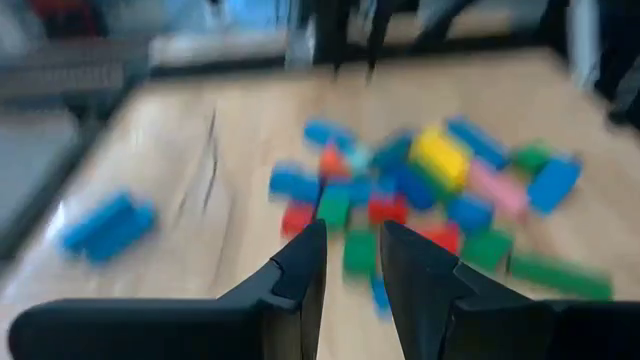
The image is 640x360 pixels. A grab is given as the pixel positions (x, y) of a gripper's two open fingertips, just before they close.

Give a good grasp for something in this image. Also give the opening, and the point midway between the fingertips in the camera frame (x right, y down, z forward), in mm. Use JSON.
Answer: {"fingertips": [[328, 142], [343, 189]], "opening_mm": 82, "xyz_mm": [15, -22, 375]}

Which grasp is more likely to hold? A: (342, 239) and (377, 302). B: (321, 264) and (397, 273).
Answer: B

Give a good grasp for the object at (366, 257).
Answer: [[317, 262], [402, 266]]

